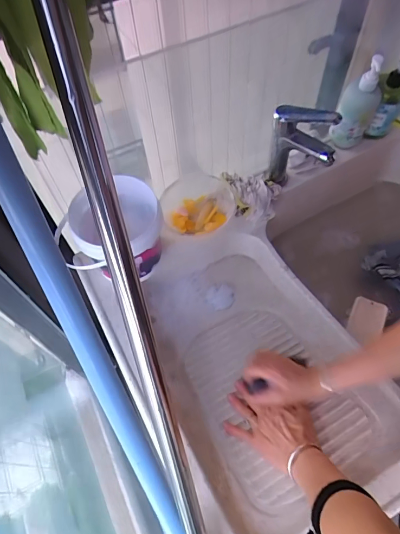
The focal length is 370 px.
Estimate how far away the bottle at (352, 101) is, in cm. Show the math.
Edges: (381, 55), (338, 148)
True size ≈ 20.8 cm
Size in the image = √((381 − 338)² + (148 − 55)²) = 102 px
Depth = focal length × true size ÷ size in the image = 370 × 20.8 ÷ 102 = 75.5 cm
